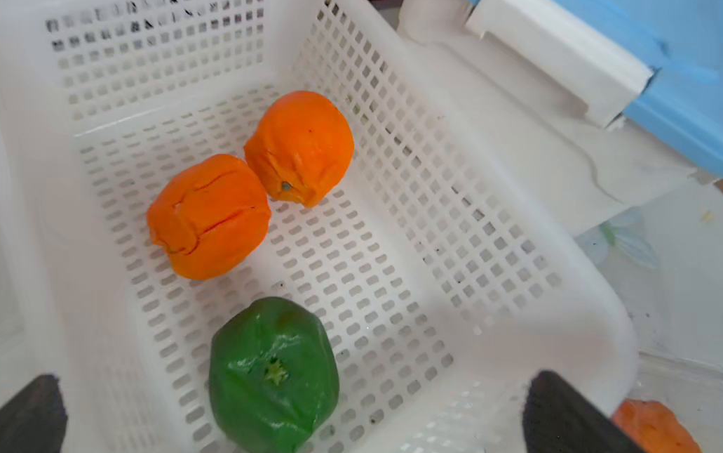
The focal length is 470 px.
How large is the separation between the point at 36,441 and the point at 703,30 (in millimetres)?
377

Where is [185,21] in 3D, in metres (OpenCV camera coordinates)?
(-0.133, -0.144, 0.324)

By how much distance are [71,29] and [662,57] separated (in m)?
0.360

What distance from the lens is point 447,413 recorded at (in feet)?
1.047

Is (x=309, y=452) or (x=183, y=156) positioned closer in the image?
(x=309, y=452)

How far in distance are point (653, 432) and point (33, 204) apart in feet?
1.180

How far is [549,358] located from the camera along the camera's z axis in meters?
0.307

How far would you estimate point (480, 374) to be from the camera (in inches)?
13.48

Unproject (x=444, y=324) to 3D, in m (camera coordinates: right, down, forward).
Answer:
(0.055, 0.061, 0.359)

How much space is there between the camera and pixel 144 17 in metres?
0.301

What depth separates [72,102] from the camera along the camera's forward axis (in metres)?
0.303

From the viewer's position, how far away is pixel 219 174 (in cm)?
28.9

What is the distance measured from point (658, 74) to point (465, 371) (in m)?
0.207

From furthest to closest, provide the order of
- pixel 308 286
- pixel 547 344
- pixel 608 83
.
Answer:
pixel 308 286 → pixel 547 344 → pixel 608 83

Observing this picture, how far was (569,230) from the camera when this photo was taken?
386mm

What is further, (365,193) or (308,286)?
(365,193)

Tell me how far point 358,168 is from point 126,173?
17.9cm

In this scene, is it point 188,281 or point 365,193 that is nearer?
point 188,281

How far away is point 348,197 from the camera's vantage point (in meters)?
0.375

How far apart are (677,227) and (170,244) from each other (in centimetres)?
46.0

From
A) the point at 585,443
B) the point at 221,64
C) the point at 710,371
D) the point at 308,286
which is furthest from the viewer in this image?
the point at 710,371

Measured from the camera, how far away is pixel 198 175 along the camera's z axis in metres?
0.284

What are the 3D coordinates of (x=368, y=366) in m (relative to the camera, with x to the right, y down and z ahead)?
(0.001, 0.082, 0.329)
